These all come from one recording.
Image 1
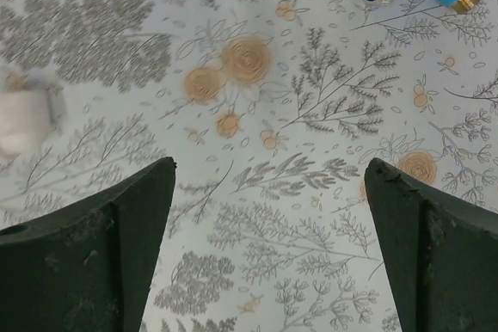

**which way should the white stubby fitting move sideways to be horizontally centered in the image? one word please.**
Right.

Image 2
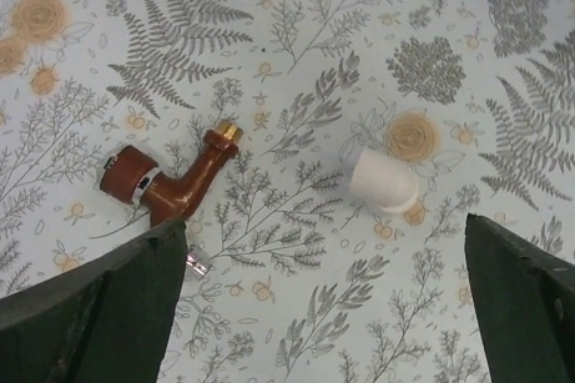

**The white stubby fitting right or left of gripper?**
Right.

